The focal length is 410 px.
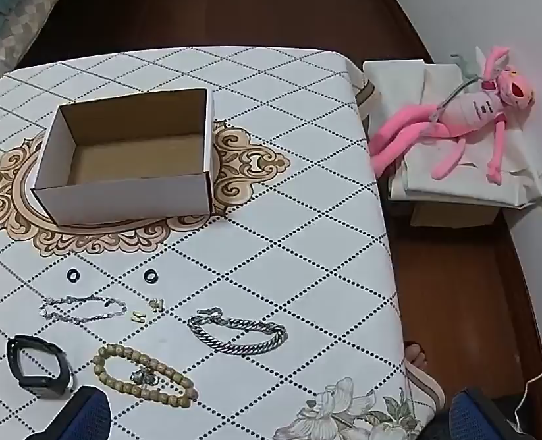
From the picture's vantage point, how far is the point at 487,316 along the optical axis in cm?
83.7

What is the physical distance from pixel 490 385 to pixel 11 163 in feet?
3.228

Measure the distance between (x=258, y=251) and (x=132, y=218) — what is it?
0.138 meters

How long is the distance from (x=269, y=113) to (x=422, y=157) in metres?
0.444

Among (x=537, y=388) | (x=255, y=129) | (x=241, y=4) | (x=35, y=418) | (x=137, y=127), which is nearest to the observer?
(x=35, y=418)

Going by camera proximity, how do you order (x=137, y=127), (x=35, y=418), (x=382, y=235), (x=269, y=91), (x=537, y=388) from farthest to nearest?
1. (x=537, y=388)
2. (x=269, y=91)
3. (x=137, y=127)
4. (x=382, y=235)
5. (x=35, y=418)

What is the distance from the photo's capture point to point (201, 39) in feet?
4.242

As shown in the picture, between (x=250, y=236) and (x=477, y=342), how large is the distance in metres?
0.678

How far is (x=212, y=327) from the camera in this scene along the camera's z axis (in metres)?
0.358

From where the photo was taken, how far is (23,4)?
65.7 cm

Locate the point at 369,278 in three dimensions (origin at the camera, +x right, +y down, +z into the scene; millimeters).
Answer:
(97, 57, 391)

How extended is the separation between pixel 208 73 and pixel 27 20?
488mm

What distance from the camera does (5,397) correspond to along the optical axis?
0.995 ft

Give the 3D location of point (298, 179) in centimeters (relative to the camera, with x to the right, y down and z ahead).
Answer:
(3.0, -4.5, 44.9)

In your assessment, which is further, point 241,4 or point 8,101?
point 241,4

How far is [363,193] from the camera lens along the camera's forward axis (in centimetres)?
44.4

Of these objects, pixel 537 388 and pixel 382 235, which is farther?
pixel 537 388

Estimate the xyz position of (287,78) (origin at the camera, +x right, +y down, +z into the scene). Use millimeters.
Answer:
(22, -196, 538)

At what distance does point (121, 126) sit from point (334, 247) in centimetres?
27.8

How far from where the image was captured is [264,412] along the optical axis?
1.054 ft

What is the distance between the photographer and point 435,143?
2.794 ft

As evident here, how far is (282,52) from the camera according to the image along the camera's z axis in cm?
57.1

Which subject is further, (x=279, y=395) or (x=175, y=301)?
(x=175, y=301)
